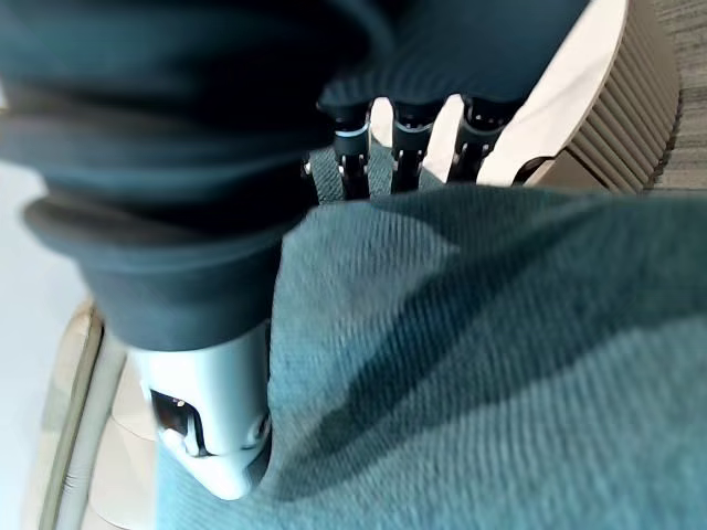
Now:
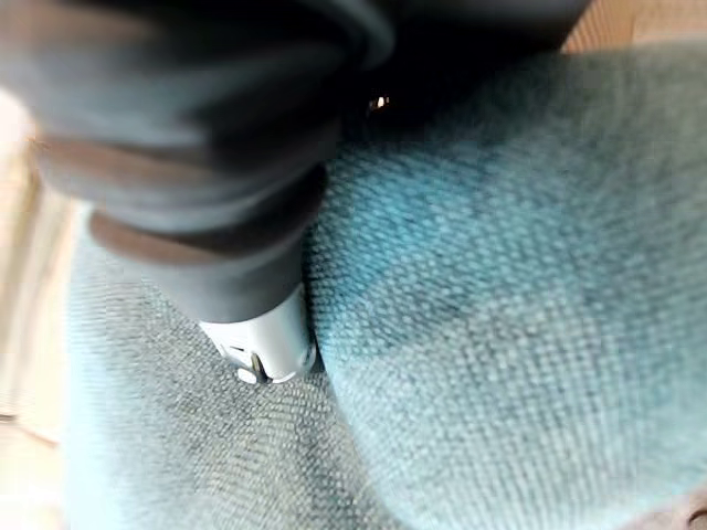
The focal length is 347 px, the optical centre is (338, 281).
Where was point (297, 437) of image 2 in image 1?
out of view
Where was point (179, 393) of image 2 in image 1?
out of view
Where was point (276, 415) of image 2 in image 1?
out of view
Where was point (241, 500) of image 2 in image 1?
out of view
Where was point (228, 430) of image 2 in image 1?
out of view
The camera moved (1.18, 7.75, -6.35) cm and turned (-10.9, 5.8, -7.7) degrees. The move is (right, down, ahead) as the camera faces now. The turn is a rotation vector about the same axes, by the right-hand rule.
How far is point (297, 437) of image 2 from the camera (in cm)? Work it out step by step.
Match in image 1: out of view, so can't triangulate
Depth: about 7.9 cm
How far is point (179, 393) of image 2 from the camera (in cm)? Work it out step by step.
Match in image 1: out of view, so can't triangulate
Depth: about 9.1 cm
